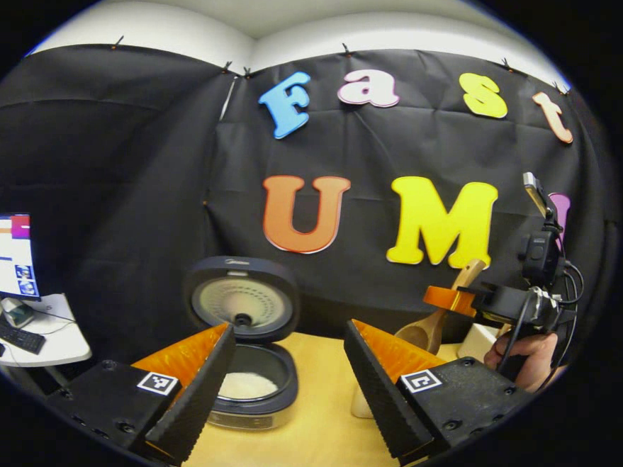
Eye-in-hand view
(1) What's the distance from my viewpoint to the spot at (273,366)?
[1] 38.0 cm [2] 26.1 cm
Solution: [1]
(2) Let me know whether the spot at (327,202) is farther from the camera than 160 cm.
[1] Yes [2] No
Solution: [2]
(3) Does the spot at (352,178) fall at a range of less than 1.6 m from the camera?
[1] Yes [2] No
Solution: [1]
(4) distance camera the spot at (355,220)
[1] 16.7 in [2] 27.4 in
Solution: [2]
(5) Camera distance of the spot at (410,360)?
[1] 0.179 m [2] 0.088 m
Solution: [2]
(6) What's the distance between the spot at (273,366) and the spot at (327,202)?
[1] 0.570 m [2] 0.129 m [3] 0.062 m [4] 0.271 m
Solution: [1]
